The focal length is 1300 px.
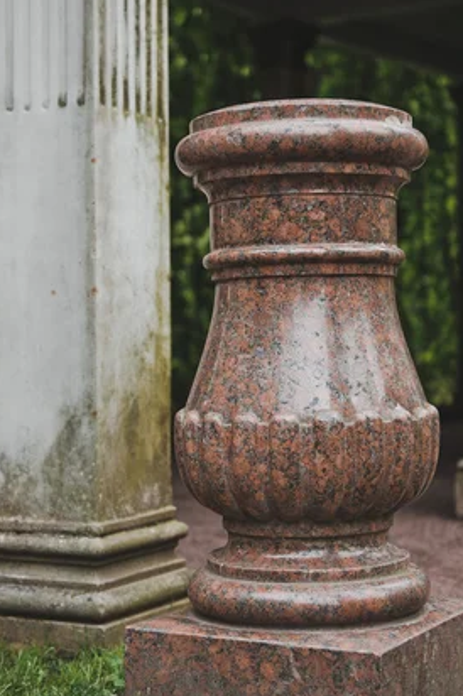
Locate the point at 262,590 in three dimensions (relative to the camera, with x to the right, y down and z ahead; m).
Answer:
(0.07, 0.52, 2.82)

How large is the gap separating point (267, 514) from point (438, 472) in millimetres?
6428

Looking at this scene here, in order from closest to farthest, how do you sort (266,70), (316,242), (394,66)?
(316,242) → (266,70) → (394,66)

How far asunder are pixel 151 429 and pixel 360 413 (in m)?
1.36

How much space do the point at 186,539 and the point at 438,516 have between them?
162 centimetres

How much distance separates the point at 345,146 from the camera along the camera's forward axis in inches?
110

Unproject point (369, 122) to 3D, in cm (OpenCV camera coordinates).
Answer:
(30, -49, 284)

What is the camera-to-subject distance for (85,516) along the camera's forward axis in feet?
12.5

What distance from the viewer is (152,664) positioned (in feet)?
9.38

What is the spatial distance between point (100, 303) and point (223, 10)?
8991 millimetres

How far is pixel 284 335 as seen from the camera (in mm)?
2840

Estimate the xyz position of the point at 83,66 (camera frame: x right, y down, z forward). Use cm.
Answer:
(-44, -83, 385)

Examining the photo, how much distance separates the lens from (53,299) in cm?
387

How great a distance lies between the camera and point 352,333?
286 cm

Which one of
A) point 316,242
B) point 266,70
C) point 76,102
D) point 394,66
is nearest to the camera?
point 316,242

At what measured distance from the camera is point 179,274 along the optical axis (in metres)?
12.2

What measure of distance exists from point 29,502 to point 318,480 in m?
1.39

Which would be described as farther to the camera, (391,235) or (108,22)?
(108,22)

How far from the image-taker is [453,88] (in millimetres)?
14497

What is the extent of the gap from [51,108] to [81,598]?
1441 millimetres

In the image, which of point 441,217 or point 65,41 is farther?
point 441,217

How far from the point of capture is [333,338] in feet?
9.31

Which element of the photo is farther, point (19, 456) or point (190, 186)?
point (190, 186)
